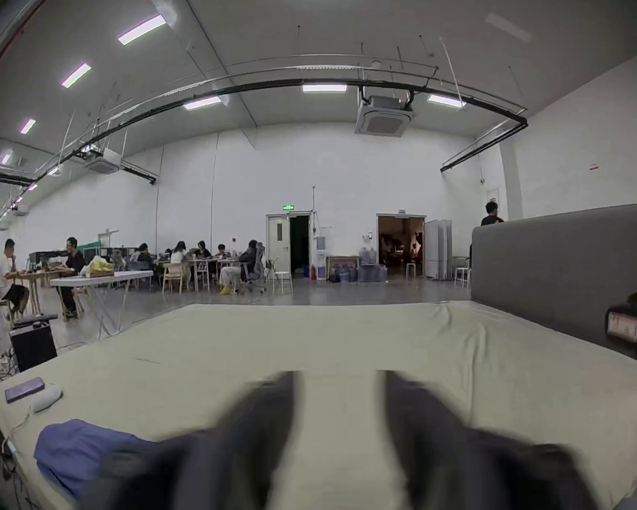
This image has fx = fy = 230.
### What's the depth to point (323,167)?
About 23.8 feet.

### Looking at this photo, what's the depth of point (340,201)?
About 23.8 feet.

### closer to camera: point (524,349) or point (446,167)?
Point (524,349).

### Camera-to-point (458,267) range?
About 19.3 feet.

